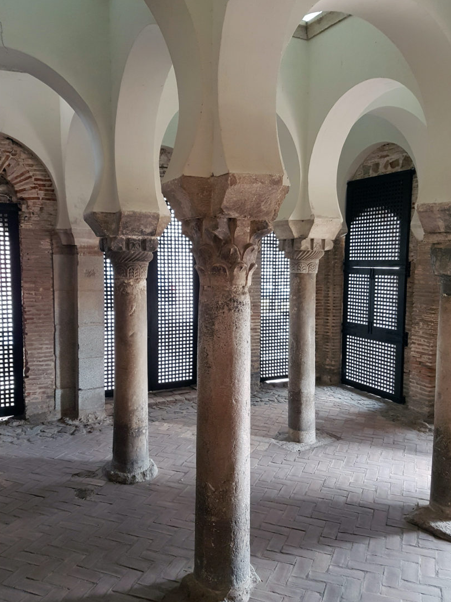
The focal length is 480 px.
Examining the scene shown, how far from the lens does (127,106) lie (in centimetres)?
516

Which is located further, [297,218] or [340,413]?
[340,413]

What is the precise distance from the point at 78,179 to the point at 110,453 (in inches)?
168

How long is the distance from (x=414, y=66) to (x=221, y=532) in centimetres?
448

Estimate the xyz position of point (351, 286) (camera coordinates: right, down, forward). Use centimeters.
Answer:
(273, -33, 1040)

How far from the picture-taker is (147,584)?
401cm

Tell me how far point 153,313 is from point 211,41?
667 cm

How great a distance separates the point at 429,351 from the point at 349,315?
2290 millimetres

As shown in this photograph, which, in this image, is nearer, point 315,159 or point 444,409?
point 444,409

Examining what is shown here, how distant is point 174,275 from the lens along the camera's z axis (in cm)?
960

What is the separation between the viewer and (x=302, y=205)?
6.55 m

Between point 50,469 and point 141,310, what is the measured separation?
2.48 m

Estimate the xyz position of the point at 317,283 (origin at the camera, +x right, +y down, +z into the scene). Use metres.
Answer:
(2.09, -0.39, 10.86)

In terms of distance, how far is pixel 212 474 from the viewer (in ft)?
11.7

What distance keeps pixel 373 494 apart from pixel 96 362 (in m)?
4.85

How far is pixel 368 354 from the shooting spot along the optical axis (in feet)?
32.9

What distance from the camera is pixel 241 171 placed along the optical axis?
10.4 feet

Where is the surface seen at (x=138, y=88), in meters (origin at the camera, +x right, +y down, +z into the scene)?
(-0.93, -2.26, 5.08)

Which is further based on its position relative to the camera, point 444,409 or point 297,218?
point 297,218

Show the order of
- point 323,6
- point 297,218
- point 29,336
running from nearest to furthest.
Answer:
point 323,6
point 297,218
point 29,336

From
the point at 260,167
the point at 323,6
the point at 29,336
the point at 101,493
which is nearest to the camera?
the point at 260,167

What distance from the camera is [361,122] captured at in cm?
930

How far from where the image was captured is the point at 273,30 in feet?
10.4
